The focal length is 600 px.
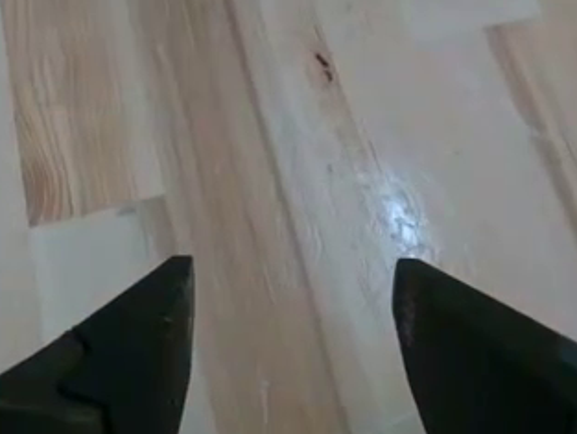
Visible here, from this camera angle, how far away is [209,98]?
0.189m

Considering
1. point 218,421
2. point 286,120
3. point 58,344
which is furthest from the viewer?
point 286,120

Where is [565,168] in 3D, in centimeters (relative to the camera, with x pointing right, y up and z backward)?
(8.2, 1.5, -18.5)

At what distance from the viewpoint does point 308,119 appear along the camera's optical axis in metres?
0.188

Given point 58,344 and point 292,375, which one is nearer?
point 58,344

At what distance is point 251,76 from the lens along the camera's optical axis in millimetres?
191

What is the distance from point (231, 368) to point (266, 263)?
31mm

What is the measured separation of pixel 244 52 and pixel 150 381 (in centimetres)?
14.0

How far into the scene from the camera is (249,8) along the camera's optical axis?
7.75 inches

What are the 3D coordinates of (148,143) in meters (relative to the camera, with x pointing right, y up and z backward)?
(-0.044, 0.023, -0.186)

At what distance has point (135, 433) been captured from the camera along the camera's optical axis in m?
0.070

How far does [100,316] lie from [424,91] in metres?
0.141

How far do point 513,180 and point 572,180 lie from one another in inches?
0.67

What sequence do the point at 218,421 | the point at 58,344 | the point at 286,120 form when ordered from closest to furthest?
the point at 58,344
the point at 218,421
the point at 286,120

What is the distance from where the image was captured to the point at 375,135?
187 mm

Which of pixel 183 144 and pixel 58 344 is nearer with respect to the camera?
pixel 58 344

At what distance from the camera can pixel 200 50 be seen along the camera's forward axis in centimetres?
19.3

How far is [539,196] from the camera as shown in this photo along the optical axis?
0.599 ft

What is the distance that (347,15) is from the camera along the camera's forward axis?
0.196m

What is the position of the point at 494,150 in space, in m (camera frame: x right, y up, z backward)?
(0.062, 0.020, -0.186)

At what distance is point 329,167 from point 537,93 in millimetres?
69

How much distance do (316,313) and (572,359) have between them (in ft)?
0.346

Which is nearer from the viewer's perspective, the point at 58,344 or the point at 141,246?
the point at 58,344
